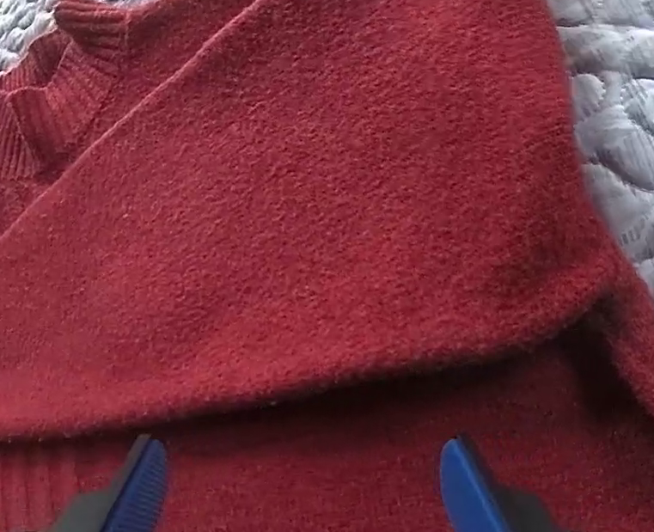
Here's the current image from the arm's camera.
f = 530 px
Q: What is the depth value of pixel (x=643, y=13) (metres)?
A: Estimated at 0.141 metres.
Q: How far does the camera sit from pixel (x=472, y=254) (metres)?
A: Somewhere near 0.139 metres.
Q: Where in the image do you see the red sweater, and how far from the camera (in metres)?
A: (x=302, y=232), 0.168 metres
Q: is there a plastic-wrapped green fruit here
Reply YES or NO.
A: NO
